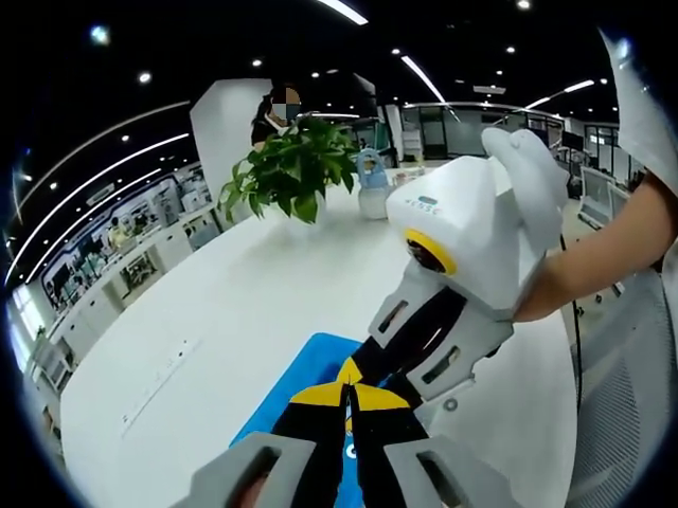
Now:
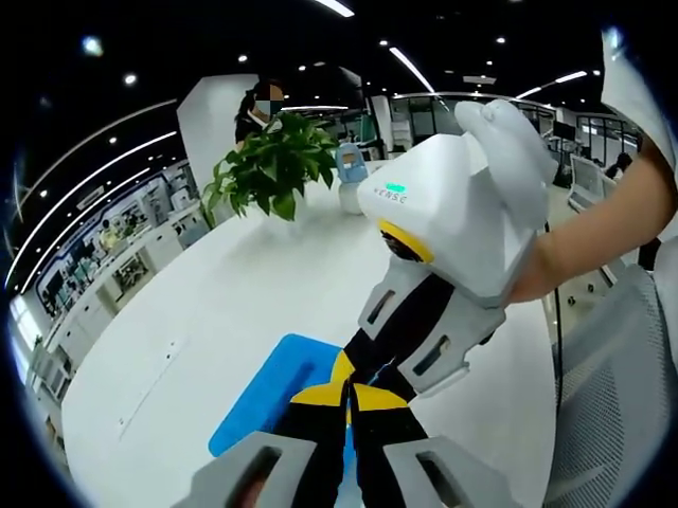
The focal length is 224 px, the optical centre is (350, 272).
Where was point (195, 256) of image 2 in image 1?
[209, 256]
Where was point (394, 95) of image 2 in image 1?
[405, 104]
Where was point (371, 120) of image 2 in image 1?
[385, 128]
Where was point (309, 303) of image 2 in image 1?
[333, 304]
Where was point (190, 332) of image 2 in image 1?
[204, 331]
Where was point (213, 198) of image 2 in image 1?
[232, 197]
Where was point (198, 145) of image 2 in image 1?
[211, 148]
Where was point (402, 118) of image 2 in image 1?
[412, 127]
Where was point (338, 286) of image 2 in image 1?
[361, 288]
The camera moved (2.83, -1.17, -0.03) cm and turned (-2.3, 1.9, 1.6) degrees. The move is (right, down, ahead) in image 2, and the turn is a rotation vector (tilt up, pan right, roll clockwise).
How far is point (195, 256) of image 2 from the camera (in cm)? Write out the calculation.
Match in image 1: (209, 256)
Lens distortion: too large to triangulate
Depth: about 67.7 cm
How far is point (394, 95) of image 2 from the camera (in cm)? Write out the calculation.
Match in image 1: (405, 104)
Lens distortion: too large to triangulate
Depth: about 404.0 cm
